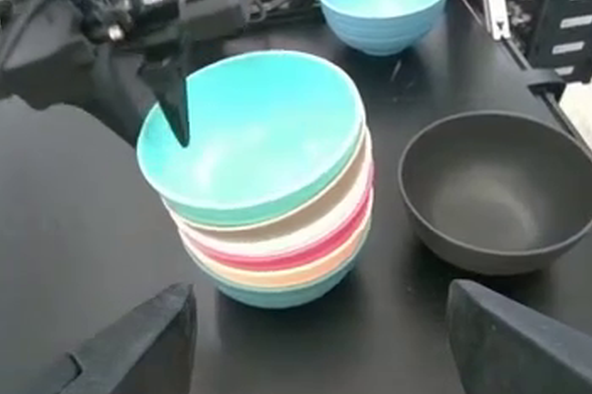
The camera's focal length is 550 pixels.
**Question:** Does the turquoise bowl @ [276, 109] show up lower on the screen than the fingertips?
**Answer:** No.

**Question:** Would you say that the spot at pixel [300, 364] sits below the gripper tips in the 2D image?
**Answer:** Yes.

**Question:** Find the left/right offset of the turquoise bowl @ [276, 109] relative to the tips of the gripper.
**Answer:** 1.0 centimetres to the left.

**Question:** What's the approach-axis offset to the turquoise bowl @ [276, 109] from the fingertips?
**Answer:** 32.3 centimetres.

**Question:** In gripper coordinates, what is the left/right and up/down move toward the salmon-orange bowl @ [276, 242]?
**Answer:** 1.0 centimetres to the left and 8.2 centimetres down.

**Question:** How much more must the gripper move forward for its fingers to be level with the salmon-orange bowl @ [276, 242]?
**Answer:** 23.1 centimetres.

